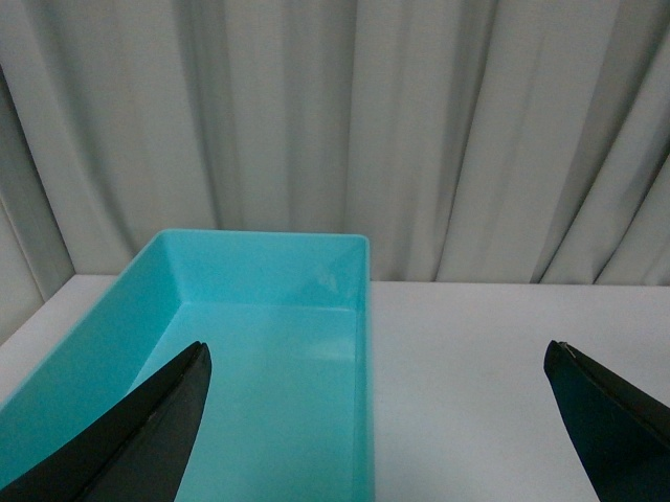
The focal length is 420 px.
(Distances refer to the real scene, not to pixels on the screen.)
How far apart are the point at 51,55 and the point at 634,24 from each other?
22.47 inches

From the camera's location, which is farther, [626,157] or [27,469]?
[626,157]

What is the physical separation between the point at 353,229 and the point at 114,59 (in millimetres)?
315

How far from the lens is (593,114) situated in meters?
0.442

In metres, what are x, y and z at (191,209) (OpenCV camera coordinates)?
(-0.171, -0.057, 0.497)

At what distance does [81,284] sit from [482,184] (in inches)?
21.03

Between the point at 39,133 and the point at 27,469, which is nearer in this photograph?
the point at 27,469

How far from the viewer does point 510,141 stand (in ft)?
1.456

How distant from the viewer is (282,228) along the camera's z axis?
1.724ft

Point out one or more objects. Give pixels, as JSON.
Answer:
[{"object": "teal box", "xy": [361, 315]}]

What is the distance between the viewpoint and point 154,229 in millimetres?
532

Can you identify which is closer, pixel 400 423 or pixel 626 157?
pixel 400 423

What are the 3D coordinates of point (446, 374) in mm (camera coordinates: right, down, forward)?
(115, 122, 430)

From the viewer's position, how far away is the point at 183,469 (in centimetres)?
8.8

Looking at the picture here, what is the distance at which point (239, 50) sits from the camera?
404 millimetres

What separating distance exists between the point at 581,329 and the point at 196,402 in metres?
0.520

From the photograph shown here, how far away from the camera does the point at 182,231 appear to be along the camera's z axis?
1.545 ft

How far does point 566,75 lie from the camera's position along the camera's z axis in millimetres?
404
